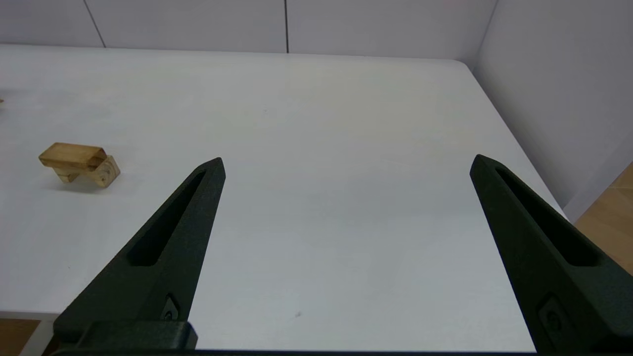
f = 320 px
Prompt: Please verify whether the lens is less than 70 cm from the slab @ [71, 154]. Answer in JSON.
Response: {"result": true}

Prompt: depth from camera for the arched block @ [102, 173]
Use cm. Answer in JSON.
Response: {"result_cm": 36.6}

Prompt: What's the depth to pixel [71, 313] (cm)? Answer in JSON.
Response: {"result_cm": 6.3}

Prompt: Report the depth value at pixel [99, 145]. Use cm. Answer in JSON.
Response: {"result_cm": 44.1}

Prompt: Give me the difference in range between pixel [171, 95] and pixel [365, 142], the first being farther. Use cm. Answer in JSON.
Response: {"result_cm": 9.3}

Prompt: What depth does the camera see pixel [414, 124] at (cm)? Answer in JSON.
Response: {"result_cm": 48.7}

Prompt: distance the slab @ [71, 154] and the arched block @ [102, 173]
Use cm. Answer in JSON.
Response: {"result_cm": 3.5}

